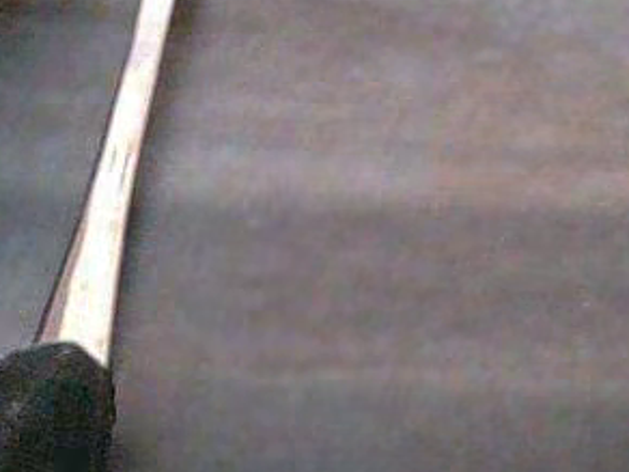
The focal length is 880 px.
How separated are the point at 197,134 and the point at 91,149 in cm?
1.6

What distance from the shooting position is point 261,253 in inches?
4.61

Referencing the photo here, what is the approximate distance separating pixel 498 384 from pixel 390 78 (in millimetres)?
54

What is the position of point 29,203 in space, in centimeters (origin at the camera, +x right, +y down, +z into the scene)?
(-4.0, -0.4, 12.3)

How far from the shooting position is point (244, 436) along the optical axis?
0.101 meters

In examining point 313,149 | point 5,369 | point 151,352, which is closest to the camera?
point 5,369

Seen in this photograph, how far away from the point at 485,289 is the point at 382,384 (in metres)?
0.020

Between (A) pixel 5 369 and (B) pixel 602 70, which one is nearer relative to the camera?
(A) pixel 5 369

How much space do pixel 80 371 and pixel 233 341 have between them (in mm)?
23

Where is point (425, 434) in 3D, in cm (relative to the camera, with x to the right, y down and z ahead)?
(1.3, 2.3, 10.1)

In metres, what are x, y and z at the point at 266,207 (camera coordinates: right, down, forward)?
(-0.007, -0.004, 0.122)

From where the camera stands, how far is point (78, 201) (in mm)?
123

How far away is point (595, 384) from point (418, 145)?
43 mm

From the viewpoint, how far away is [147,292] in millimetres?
113

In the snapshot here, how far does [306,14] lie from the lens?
0.145 metres

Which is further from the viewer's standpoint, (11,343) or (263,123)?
(263,123)

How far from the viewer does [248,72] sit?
5.41 inches

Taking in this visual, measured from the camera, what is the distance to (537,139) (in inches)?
5.07

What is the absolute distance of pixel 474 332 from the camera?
0.358 feet

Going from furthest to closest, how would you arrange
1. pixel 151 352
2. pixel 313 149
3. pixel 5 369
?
pixel 313 149 → pixel 151 352 → pixel 5 369

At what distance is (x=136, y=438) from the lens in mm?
101

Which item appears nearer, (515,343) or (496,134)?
(515,343)
